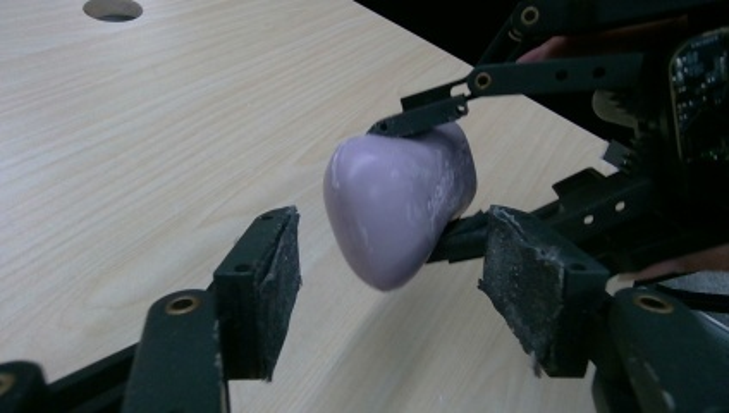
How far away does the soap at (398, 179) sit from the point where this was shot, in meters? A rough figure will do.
0.12 m
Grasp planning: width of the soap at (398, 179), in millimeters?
47 mm
